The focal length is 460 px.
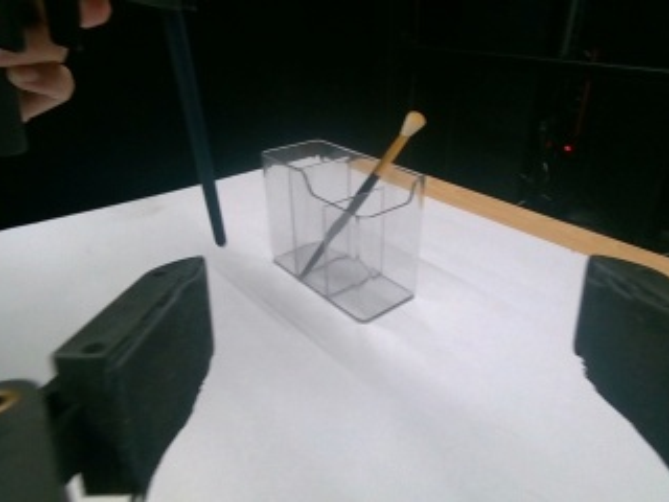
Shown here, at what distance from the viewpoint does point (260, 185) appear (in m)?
0.588

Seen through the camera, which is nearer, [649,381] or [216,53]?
[649,381]

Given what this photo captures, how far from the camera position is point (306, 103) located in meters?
1.263

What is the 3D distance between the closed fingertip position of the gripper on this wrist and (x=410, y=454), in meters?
0.164

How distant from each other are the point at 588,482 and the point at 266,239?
1.092 ft

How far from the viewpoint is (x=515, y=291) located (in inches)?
14.52

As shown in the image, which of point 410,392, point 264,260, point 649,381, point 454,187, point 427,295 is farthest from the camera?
point 454,187

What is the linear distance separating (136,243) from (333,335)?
23.9 centimetres

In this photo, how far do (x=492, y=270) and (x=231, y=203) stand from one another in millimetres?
303

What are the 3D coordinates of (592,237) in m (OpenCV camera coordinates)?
(0.287, -0.015, 0.492)

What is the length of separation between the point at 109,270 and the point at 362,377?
255 millimetres

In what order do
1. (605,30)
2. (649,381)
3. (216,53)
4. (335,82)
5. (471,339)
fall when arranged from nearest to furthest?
(649,381), (471,339), (216,53), (335,82), (605,30)

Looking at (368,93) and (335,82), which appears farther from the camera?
(368,93)

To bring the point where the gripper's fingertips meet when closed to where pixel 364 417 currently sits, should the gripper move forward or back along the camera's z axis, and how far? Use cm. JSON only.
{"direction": "forward", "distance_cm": 14.9}

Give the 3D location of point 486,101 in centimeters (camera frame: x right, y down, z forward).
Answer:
(52.2, -51.4, 153.8)

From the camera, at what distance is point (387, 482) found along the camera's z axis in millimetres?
224

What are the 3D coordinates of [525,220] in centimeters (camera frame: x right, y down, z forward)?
(22.6, -3.6, 52.8)

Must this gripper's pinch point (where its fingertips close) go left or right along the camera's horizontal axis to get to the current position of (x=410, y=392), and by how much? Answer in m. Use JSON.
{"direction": "right", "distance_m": 0.034}

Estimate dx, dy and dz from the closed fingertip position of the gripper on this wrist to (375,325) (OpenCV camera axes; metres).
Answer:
(0.017, 0.048, 0.223)

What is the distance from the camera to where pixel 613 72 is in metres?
0.985

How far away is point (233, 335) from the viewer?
32.8 cm

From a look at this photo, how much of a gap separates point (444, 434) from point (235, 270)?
0.232 metres

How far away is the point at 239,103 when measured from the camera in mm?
1077

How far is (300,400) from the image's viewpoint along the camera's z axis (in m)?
0.273

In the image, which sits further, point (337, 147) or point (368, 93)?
point (368, 93)

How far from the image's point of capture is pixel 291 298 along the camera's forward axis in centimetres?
36.8

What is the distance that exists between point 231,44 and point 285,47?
0.176 m
